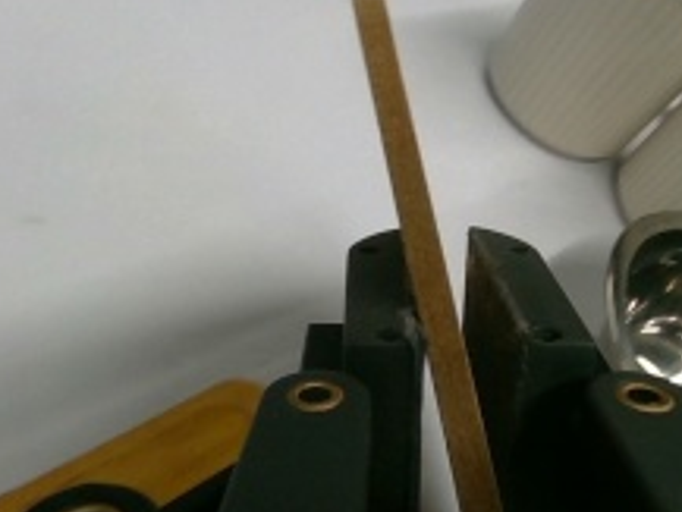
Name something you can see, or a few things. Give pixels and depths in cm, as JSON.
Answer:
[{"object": "top wooden board", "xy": [425, 277], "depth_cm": 8.4}]

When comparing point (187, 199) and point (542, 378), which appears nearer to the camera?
point (542, 378)

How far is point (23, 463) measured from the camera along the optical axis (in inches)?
6.72

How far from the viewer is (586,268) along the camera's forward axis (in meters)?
0.293

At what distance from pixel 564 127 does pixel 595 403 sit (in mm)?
270

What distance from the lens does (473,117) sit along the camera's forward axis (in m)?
0.323

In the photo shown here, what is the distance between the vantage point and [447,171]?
294 mm

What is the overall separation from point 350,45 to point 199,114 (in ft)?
0.312

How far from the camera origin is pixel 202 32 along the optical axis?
11.14 inches

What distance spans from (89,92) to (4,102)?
2.8 cm

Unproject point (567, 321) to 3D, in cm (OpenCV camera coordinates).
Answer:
(2.7, 0.8, 8.1)

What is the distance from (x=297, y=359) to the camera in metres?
0.215

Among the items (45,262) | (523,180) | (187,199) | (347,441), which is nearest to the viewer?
(347,441)

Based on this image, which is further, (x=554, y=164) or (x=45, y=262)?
(x=554, y=164)

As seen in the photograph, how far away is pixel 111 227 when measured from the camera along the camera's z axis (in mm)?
216

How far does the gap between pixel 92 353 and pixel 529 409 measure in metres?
0.145

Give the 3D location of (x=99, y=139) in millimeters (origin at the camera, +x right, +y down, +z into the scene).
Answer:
(-81, -39, 233)

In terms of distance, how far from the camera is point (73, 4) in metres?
0.265
